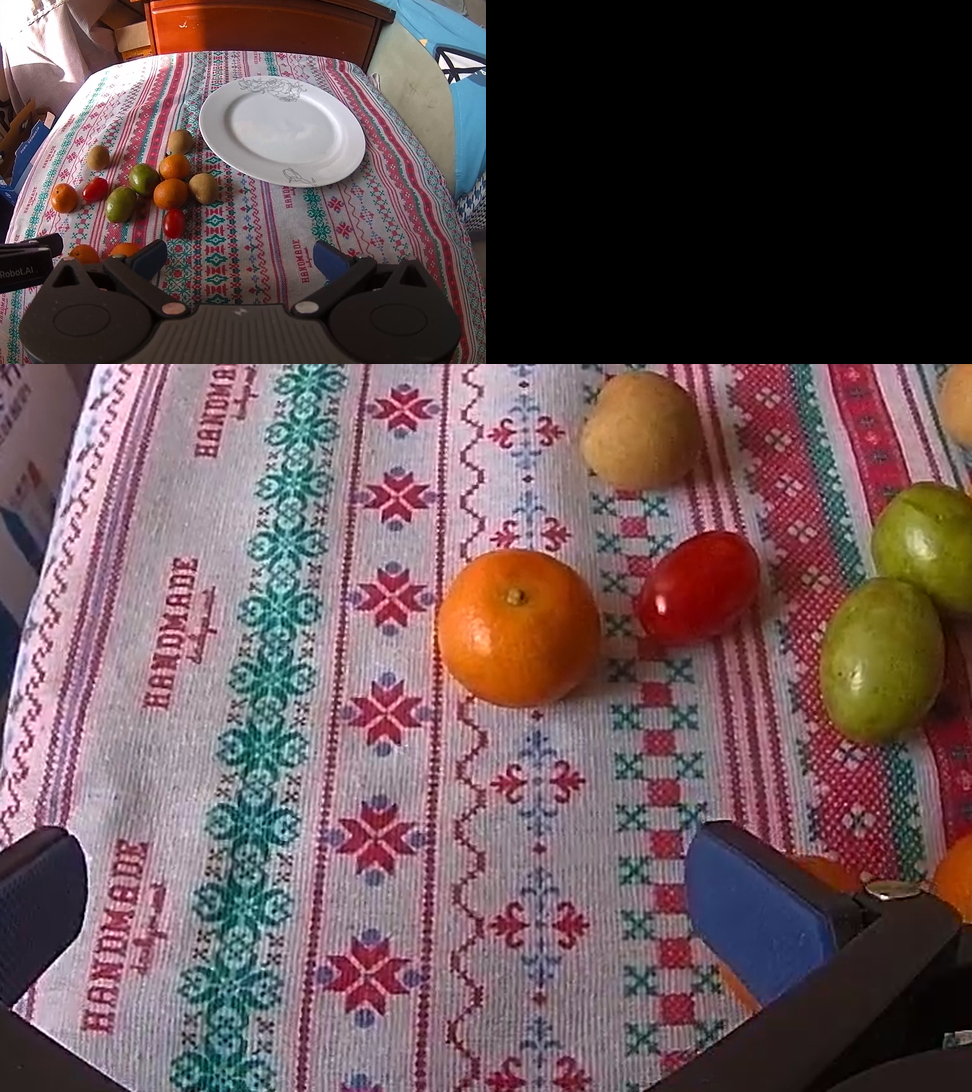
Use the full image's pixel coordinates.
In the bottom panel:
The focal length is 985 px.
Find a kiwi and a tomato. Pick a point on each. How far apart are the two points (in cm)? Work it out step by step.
Kiwi: at (640, 429), depth: about 21.8 cm
Tomato: at (700, 588), depth: about 20.2 cm
Offset in the image plane: about 3.7 cm
Depth offset = 21.8 - 20.2 = 1.6 cm
Distance = sqrt(offset in the image plane^2 + depth offset^2) = sqrt(3.7^2 + 1.6^2) = 4.0 cm
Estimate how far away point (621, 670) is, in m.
0.21
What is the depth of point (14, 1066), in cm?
6.5
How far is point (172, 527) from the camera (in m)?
0.24
